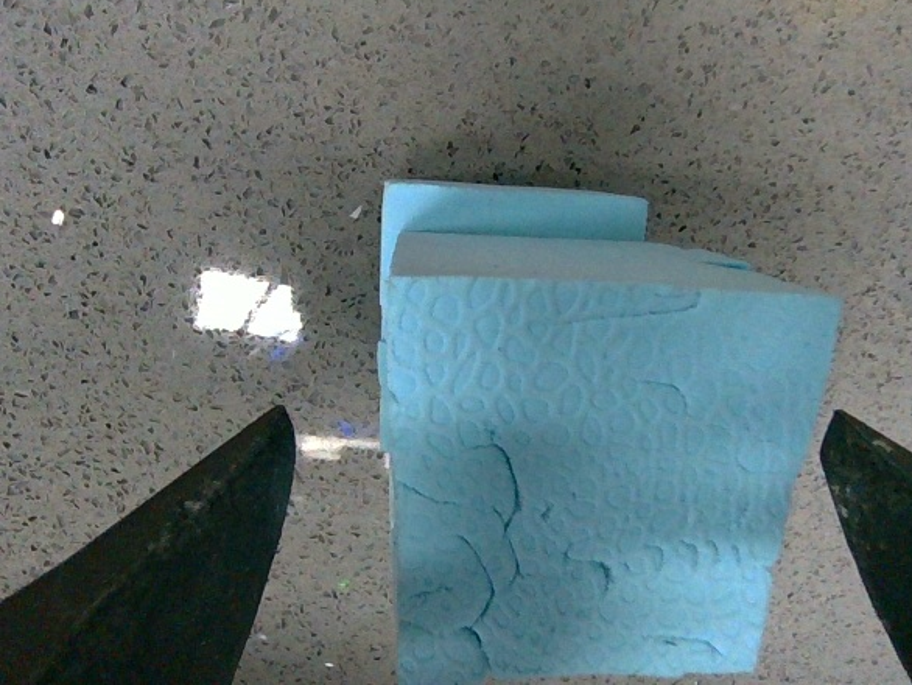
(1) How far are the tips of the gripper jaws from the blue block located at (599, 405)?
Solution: 2.2 centimetres.
